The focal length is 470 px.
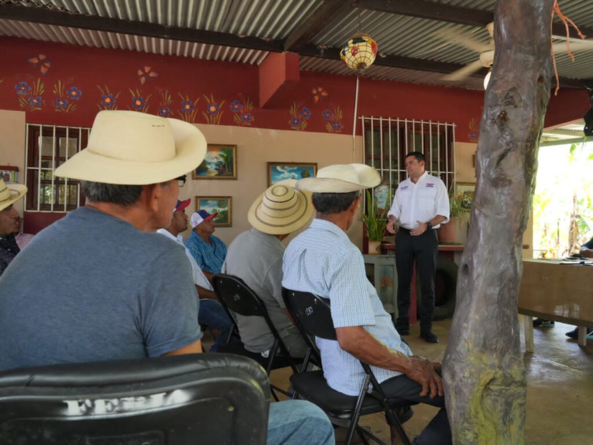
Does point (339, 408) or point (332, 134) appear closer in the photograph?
point (339, 408)

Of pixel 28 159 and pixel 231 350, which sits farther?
pixel 28 159

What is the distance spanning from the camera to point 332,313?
5.44 ft

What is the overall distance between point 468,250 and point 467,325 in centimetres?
26

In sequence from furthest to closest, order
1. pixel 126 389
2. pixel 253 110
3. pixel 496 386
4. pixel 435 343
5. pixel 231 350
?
pixel 253 110 > pixel 435 343 > pixel 231 350 > pixel 496 386 > pixel 126 389

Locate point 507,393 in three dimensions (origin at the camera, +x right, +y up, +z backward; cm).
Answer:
(71, -58, -158)

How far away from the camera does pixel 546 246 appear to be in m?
12.4

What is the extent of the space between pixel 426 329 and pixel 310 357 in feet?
8.52

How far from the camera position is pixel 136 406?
2.26ft

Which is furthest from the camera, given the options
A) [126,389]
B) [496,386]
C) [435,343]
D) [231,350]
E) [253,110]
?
[253,110]

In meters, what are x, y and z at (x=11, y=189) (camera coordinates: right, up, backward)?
(-2.20, 0.25, -3.61)

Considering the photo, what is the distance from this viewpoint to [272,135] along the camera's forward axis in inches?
237

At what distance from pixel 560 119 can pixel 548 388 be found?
17.6 ft

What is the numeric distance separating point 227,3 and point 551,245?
11.1 metres

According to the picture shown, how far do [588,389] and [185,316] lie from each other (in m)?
3.32

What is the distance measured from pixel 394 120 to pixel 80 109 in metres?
4.01

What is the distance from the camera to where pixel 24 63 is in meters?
5.09

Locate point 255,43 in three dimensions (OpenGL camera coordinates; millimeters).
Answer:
(-445, 1955, -5109)

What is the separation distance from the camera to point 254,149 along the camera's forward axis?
594cm

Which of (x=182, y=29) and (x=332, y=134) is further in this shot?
(x=332, y=134)

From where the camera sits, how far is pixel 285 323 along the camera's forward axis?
2398mm

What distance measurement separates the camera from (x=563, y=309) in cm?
340

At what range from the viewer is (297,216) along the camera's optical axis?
2.81 meters
